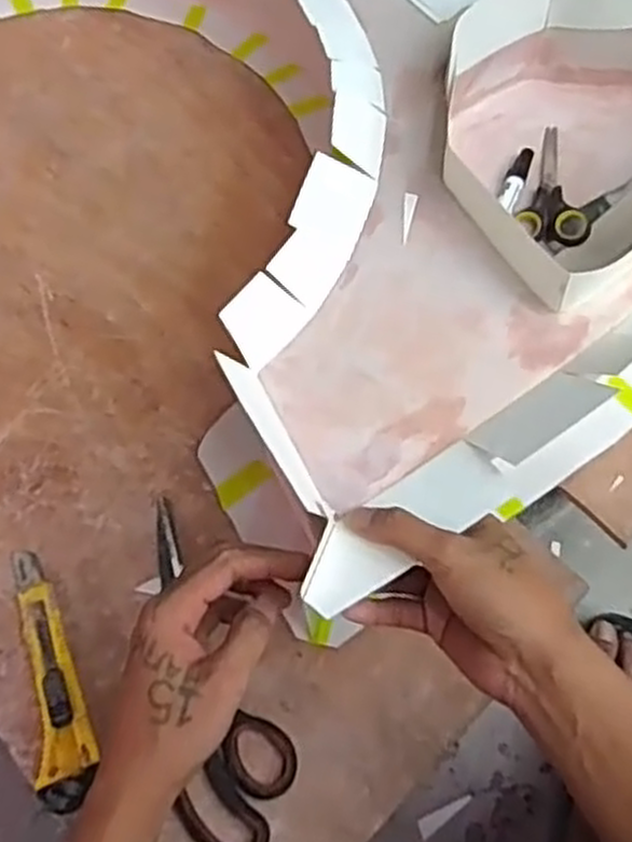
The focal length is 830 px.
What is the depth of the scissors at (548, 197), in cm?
69.4
